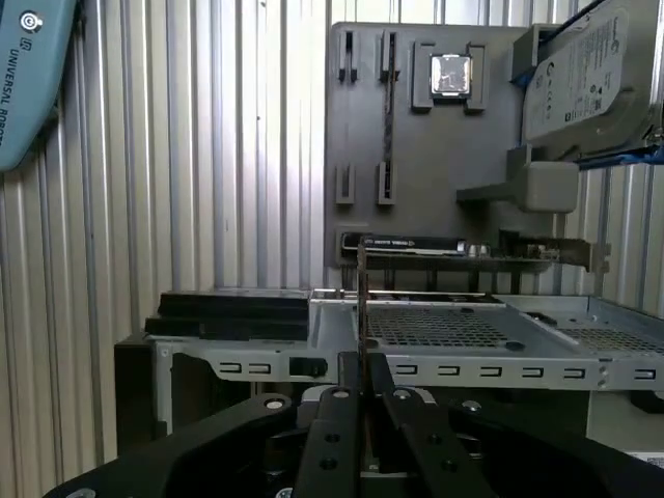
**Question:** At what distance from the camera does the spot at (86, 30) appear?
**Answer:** 359 mm

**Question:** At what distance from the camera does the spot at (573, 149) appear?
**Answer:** 289 mm

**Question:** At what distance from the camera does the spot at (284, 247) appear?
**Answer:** 378 mm

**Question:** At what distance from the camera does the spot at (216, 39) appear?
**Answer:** 360 mm

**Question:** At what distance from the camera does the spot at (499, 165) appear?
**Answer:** 364 mm

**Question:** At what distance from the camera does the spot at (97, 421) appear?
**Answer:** 394 mm

